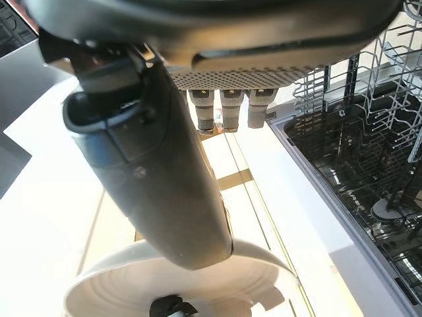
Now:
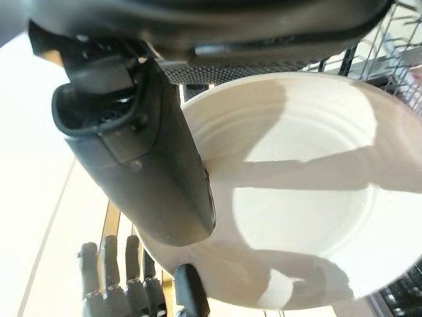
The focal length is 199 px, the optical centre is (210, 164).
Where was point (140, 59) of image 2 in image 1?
on the gripper
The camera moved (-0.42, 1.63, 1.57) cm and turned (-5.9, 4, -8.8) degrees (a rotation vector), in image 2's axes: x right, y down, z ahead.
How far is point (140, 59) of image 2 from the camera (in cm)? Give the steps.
Same point in image 1: it moves with the camera, so can't triangulate
Depth by eye ≈ 5.1 cm
